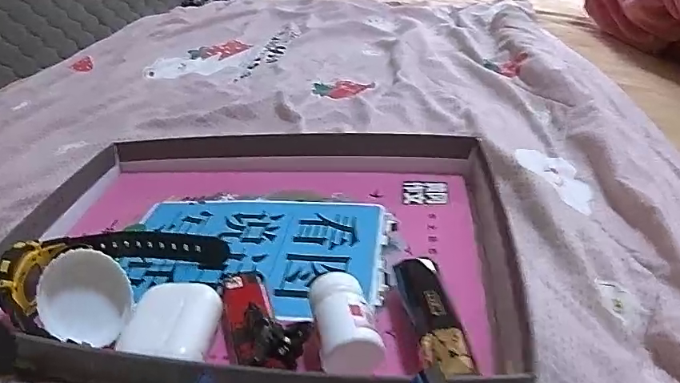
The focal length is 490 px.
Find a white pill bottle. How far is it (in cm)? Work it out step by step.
Position in the image: (345, 324)
Edge pixels: (315, 329), (373, 318)
Apparent span = √((373 − 315)² + (329 − 318)²) = 59 px
Actual span ≈ 2.5 cm
Depth = focal length × actual span ÷ apparent span = 490 × 2.5 ÷ 59 = 20.8 cm
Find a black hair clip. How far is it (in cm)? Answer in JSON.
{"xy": [277, 336], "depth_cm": 20.7}
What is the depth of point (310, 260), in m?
0.284
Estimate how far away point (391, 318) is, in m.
0.240
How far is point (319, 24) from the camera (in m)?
0.779
